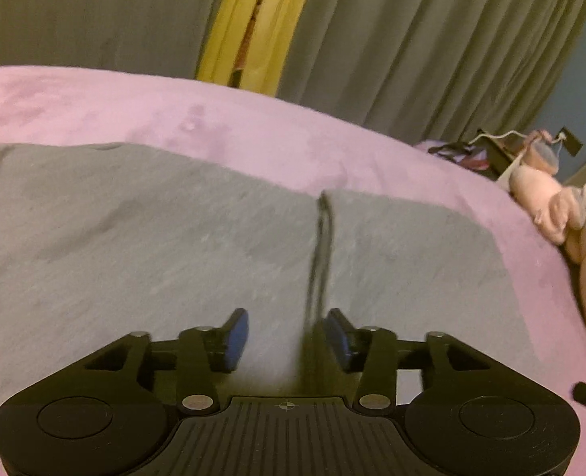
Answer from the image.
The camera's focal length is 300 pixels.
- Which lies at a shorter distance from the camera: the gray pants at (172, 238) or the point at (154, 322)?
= point at (154, 322)
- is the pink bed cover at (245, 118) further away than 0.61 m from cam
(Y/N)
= N
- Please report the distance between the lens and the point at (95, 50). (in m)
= 0.756
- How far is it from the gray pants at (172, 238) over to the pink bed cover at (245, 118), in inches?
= 9.0
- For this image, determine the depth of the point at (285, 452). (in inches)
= 1.8
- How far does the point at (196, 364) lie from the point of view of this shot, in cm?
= 7.6
